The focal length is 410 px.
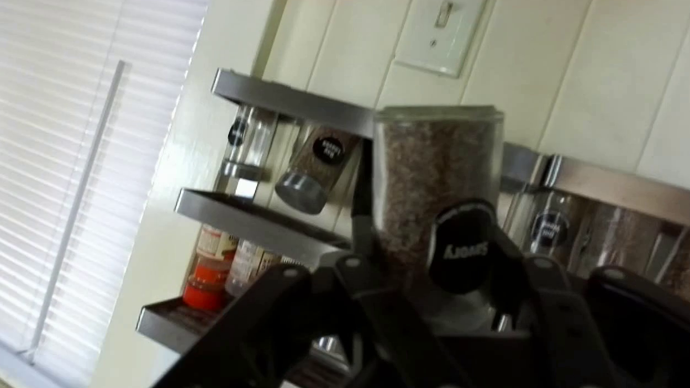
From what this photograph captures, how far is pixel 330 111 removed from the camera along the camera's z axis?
351 mm

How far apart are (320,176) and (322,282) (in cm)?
21.7

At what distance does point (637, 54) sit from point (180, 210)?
1.475 ft

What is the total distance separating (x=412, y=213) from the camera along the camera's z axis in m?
0.133

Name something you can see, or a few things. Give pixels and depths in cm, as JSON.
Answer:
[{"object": "tilted labelled jar", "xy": [316, 167], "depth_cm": 33.5}, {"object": "lowest tier", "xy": [169, 325], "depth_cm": 38.7}, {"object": "spice bottle", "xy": [438, 163], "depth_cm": 12.7}]

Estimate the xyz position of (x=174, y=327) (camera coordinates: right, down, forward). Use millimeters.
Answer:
(-162, 127, 386)

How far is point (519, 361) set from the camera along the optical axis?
0.087 metres

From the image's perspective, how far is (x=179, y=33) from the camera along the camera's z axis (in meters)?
0.653

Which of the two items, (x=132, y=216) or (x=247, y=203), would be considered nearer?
(x=247, y=203)

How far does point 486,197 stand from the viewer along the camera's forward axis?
132 millimetres

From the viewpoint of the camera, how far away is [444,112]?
0.128 meters

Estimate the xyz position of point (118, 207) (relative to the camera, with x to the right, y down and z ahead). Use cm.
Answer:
(-35.7, 2.1, 64.2)

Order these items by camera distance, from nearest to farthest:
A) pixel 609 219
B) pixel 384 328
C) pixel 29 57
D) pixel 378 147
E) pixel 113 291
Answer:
pixel 384 328 < pixel 378 147 < pixel 609 219 < pixel 113 291 < pixel 29 57

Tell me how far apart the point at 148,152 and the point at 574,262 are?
59.9 cm

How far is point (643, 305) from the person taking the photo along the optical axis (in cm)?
10.3

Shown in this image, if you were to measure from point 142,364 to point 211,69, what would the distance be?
354 mm

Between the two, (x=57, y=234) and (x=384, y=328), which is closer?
(x=384, y=328)

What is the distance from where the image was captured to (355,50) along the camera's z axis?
0.441m
